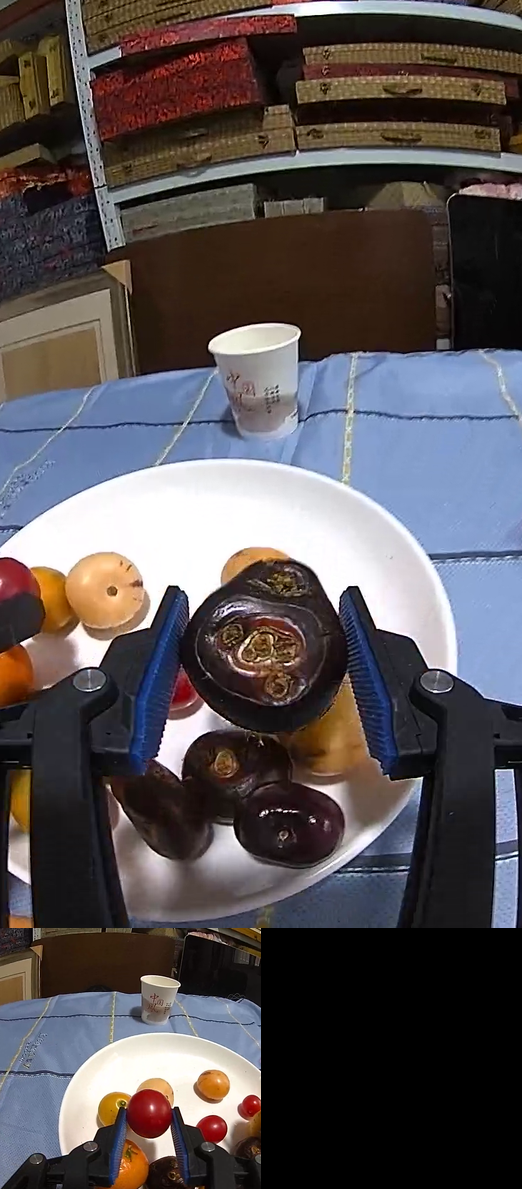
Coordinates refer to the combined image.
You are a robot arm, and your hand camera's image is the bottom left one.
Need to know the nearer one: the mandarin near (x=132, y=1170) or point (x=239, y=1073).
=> The mandarin near (x=132, y=1170).
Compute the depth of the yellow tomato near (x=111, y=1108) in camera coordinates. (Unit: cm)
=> Approx. 14.7 centimetres.
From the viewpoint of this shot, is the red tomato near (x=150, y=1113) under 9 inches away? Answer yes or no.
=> Yes.
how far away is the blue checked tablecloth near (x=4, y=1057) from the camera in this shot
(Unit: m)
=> Approx. 0.244 metres.
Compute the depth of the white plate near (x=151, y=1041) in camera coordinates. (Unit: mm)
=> Approx. 243 millimetres.
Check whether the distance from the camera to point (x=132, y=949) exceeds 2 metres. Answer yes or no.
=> No.
